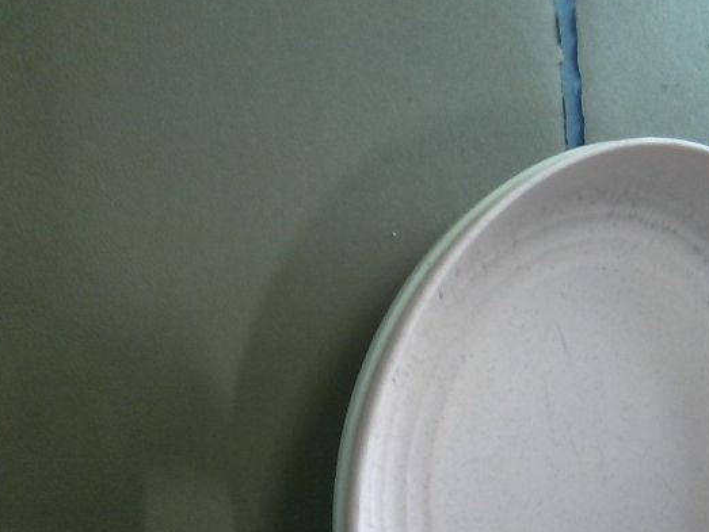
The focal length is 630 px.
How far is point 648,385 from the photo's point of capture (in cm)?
24.0

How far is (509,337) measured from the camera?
0.21 metres

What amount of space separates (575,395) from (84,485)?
16.4cm

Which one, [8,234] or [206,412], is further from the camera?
[206,412]

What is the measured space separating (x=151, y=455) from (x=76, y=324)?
42 millimetres

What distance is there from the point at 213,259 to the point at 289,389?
0.151 feet

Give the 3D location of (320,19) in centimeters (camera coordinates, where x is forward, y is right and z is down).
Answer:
(19.4, -1.0, -7.5)

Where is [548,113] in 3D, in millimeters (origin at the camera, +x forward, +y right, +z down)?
(230, 70, -55)

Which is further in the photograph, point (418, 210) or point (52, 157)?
point (418, 210)

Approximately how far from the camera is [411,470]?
0.650 ft

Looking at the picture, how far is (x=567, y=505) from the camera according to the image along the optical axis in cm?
22.6

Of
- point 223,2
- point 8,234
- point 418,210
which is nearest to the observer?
point 8,234

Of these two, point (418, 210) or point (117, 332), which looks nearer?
point (117, 332)

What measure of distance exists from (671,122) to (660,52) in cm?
2.8

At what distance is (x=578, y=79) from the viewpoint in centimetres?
23.5

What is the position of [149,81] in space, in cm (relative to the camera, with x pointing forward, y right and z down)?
(17.5, -5.6, -5.0)

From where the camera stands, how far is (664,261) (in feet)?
0.77

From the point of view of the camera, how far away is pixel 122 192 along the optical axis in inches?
6.79

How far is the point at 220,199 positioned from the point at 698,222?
0.560 ft

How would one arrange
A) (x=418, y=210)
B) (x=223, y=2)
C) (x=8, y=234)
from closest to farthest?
(x=8, y=234) < (x=223, y=2) < (x=418, y=210)

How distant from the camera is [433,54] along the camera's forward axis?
210 mm

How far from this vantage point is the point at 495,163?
0.22m

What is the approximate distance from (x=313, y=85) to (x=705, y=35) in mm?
176
